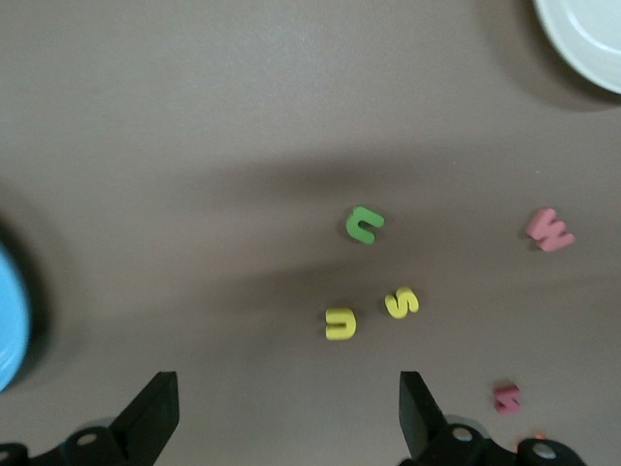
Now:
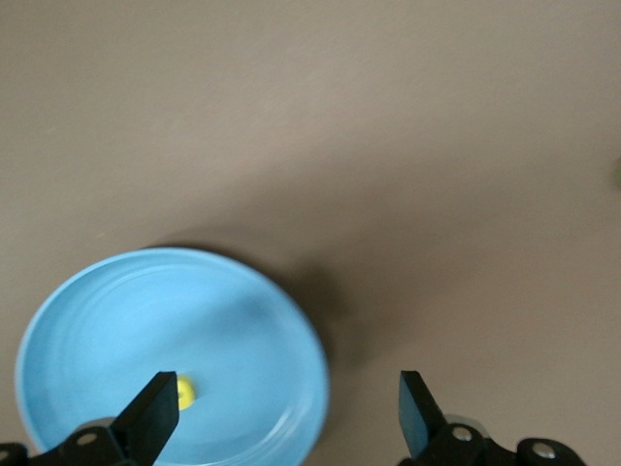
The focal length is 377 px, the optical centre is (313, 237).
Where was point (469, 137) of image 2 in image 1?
[209, 151]
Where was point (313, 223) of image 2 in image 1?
[51, 189]
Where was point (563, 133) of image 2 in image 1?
[299, 172]
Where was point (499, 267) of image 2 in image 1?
[224, 275]
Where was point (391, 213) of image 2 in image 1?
[127, 199]
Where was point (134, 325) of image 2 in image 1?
out of view
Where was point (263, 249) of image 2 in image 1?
out of view
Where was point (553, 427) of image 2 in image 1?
[258, 423]
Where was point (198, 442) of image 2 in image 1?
out of view
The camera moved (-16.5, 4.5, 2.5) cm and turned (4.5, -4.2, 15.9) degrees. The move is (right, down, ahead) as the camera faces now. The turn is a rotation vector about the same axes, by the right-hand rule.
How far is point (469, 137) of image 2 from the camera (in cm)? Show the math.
Same point in image 1: (209, 151)
Lens distortion: small
With the camera's turn undone = (209, 151) rotated by (-4.5, 4.2, -15.9) degrees = (224, 210)
Parallax in x = 224 − 469 = -245 px
Pixels from centre = 224 − 313 = -89 px
Depth = (focal length × move right − pixels from centre × move ahead) / parallax = (377 × (-16.5) − (-89) × 2.5) / (-245) = (-6220.5 − (-222.5)) / (-245) = -5998 / (-245) = 24.5 cm
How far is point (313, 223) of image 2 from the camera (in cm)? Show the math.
Same point in image 1: (51, 189)
Lens distortion: small
With the camera's turn undone = (51, 189) rotated by (-4.5, 4.2, -15.9) degrees = (91, 286)
Parallax in x = 91 − 313 = -222 px
Pixels from centre = 91 − 313 = -222 px
Depth = (focal length × move right − pixels from centre × move ahead) / parallax = (377 × (-16.5) − (-222) × 2.5) / (-222) = (-6220.5 − (-555)) / (-222) = -5665.5 / (-222) = 25.5 cm
